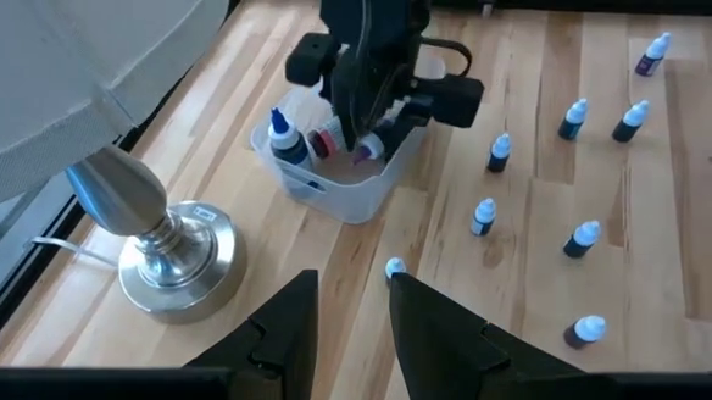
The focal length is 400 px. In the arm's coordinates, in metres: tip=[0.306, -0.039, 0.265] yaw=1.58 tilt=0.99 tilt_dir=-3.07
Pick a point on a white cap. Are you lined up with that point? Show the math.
White cap: at (591, 325)
Going straight down, the gripper lands: below the image
Offset right in the image ~ 0.176 m
Offset up in the image ~ 0.068 m
Image right, in the arm's axes = (cos(yaw), sin(yaw)) = (cos(1.58), sin(1.58)) = (-0.009, 1.000)
Image up, in the arm's axes = (-sin(yaw), cos(yaw)) = (-1.000, -0.009)
Move = offset right * image right + offset up * image up = 0.176 * (-0.009, 1.000) + 0.068 * (-1.000, -0.009) = (-0.070, 0.175) m
Target = tip + move = (0.306, -0.039) + (-0.070, 0.175) = (0.236, 0.136) m
Distance to move = sqrt((-0.070)**2 + 0.175**2) = 0.188 m
Lined up (within 0.02 m)? 0.188 >= 0.02, so no
